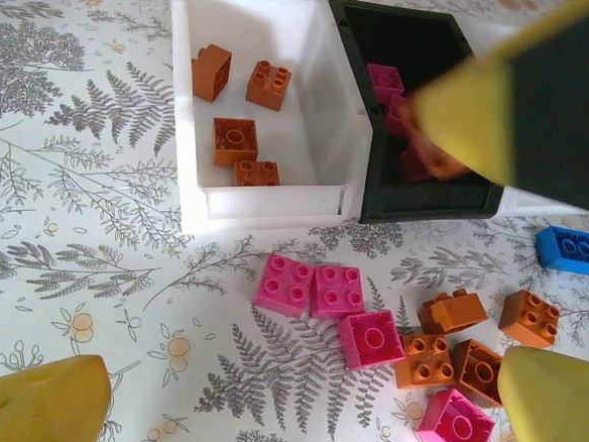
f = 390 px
How far do you reckon the point at (x=582, y=183) is from the point at (x=216, y=408) (cm)? 20.8
So how far is the point at (x=406, y=171) from the point at (x=11, y=283) (cm)? 29.5
From where this photo was taken, how far away is the point at (x=406, y=171) (cm)? 33.6
The point at (x=174, y=318) or the point at (x=582, y=183), farther from camera? point at (x=174, y=318)
How far away from the viewer does the point at (x=287, y=32) sit (cm)? 32.7
I want to know how far the point at (x=11, y=283) is from the camera. Use cm. 23.1
